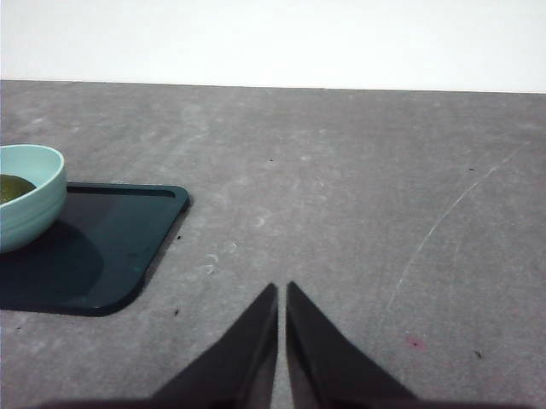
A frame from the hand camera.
Prompt: i need the depth for the spot at (386,227)
A) 0.34 m
B) 0.21 m
Response: A

Prompt: What's the z-distance of the spot at (506,380) from the camera?
A) 0.22 m
B) 0.13 m
Response: A

Prompt: Check whether the distance from the camera to the spot at (199,272) is below 0.4 m.
A) Yes
B) No
Response: A

Prompt: For my depth test, please say which of the spot at (335,302) and the spot at (421,212) is the farther object.
A) the spot at (421,212)
B) the spot at (335,302)
Response: A

Prompt: From the camera, how far is the spot at (499,363)?
A) 0.23 m
B) 0.14 m
C) 0.36 m
Response: A

